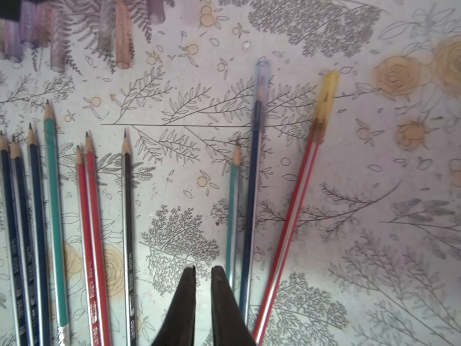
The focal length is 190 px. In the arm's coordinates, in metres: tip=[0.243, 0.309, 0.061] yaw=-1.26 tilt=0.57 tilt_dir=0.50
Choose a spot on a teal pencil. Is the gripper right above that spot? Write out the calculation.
Teal pencil: pixel (62, 317)
Where the gripper would land: (211, 250)
Offset right in the image: about -0.115 m
Offset up in the image: about -0.051 m
Image right, in the arm's axes = (cos(yaw), sin(yaw)) = (cos(-1.26), sin(-1.26)) = (0.306, -0.952)
Image up, in the arm's axes = (-sin(yaw), cos(yaw)) = (0.952, 0.306)
Move = offset right * image right + offset up * image up = -0.115 * (0.306, -0.952) + (-0.051) * (0.952, 0.306) = (-0.084, 0.094) m
New position = tip + move = (0.243, 0.309) + (-0.084, 0.094) = (0.159, 0.403) m
Length of the move = sqrt((-0.084)^2 + 0.094^2) = 0.126 m
Lined up (within 0.02 m)? 0.126 >= 0.02, so no
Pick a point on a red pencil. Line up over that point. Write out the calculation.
Red pencil: pixel (79, 163)
Where the gripper would land: (211, 250)
Offset right in the image: about -0.107 m
Offset up in the image: about 0.061 m
Image right, in the arm's axes = (cos(yaw), sin(yaw)) = (cos(-1.26), sin(-1.26)) = (0.306, -0.952)
Image up, in the arm's axes = (-sin(yaw), cos(yaw)) = (0.952, 0.306)
Move = offset right * image right + offset up * image up = -0.107 * (0.306, -0.952) + 0.061 * (0.952, 0.306) = (0.025, 0.121) m
New position = tip + move = (0.243, 0.309) + (0.025, 0.121) = (0.268, 0.430) m
Length of the move = sqrt(0.025^2 + 0.121^2) = 0.124 m
Already lined up (within 0.02 m)? 0.124 >= 0.02, so no
